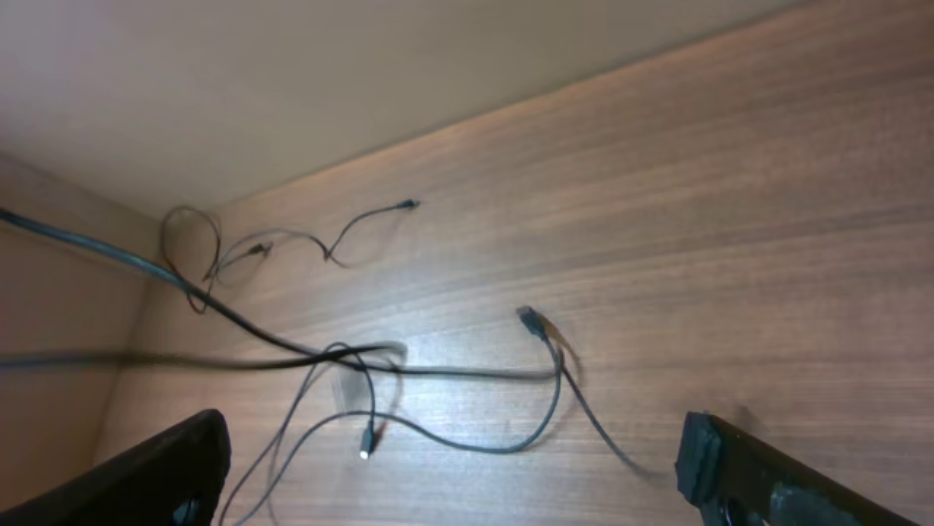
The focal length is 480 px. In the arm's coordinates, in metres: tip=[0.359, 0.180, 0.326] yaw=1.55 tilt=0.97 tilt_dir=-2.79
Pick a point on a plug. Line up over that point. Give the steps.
Plug: at (368, 443)
Spot straight below the gripper: (668, 473)
Gap right in the image ~ -0.296 m
Gap up in the image ~ 0.032 m
Image right, in the arm's axes = (cos(yaw), sin(yaw)) = (cos(1.55), sin(1.55)) = (0.021, 1.000)
Image up, in the arm's axes = (-sin(yaw), cos(yaw)) = (-1.000, 0.021)
Move = gap right * image right + gap up * image up = -0.296 * (0.021, 1.000) + 0.032 * (-1.000, 0.021) = (-0.038, -0.295) m
Target = tip + move = (0.359, 0.180) + (-0.038, -0.295) = (0.321, -0.115) m
Distance to move = sqrt((-0.038)**2 + (-0.295)**2) = 0.297 m
Lined up to begin with (within 0.02 m)? 0.297 >= 0.02, so no
